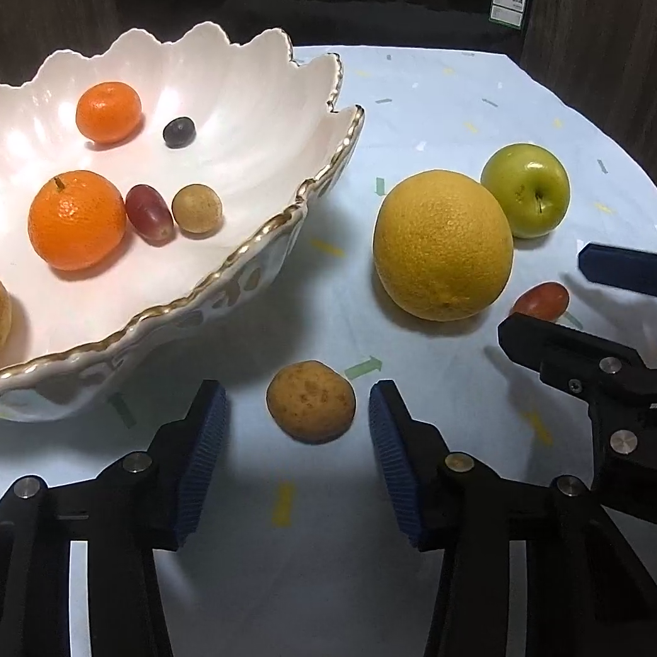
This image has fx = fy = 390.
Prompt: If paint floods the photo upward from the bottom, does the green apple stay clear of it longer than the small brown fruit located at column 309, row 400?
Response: yes

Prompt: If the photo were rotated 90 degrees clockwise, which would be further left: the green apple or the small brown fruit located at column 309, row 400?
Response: the small brown fruit

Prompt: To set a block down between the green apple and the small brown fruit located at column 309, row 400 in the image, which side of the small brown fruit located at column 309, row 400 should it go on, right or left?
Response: right

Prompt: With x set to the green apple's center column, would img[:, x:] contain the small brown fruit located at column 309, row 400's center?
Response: no

